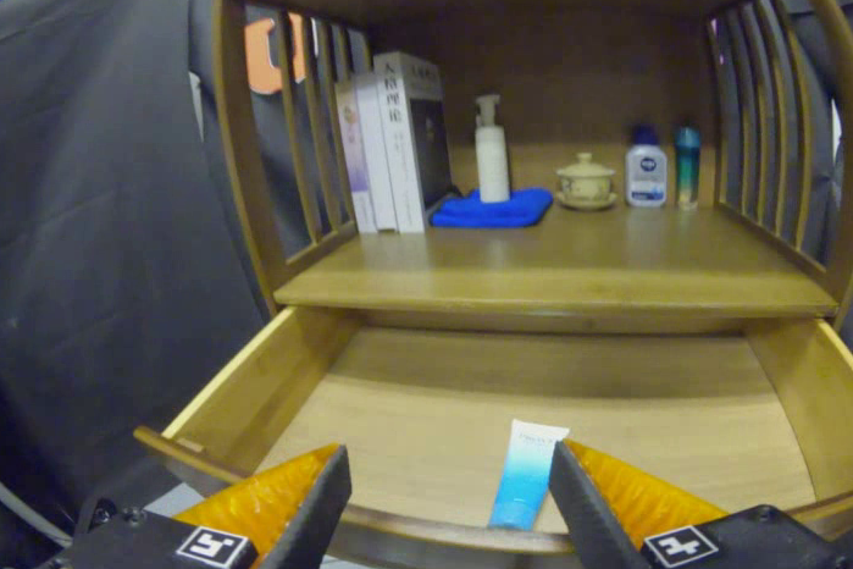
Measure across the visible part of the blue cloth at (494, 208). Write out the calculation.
Real size: about 14.7 cm
Edges: (435, 210), (548, 207)
Apparent size = sqrt((548 - 435)^2 + (210 - 207)^2) = 113 px
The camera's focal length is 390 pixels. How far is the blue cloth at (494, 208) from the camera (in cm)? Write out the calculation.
Depth = focal length * real size / apparent size = 390 * 14.7 / 113 = 50.7 cm
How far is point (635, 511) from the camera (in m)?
0.09
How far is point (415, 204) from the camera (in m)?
0.48
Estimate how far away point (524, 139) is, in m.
0.55
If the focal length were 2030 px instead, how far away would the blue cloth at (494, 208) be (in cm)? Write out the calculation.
Depth = focal length * real size / apparent size = 2030 * 14.7 / 113 = 264.1 cm
